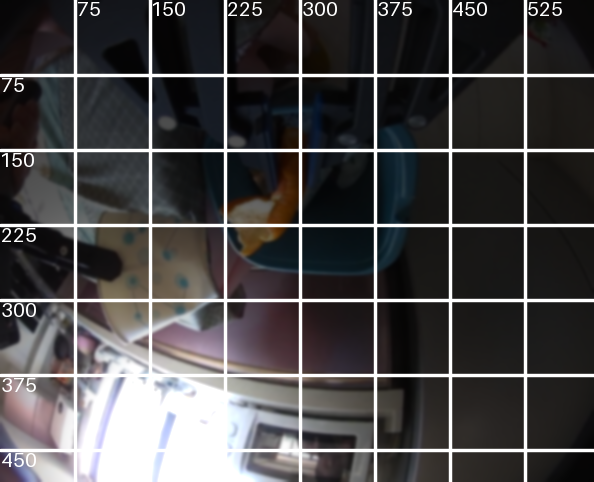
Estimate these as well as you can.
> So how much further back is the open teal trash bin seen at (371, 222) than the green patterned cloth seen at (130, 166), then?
5.0 in.
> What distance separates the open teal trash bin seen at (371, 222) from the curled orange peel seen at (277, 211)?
7.3 in.
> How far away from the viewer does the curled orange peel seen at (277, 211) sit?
5.1 in.
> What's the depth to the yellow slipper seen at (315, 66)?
22.9 in.
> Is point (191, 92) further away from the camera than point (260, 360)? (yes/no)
No.
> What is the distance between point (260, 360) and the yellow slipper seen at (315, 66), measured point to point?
33.6 in.
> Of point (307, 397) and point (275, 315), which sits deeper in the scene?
Point (275, 315).
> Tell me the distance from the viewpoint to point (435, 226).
18.6 in.
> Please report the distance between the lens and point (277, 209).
5.0 in.
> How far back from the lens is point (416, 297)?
14.5 in.
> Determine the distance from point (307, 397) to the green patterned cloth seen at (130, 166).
17.9 in.
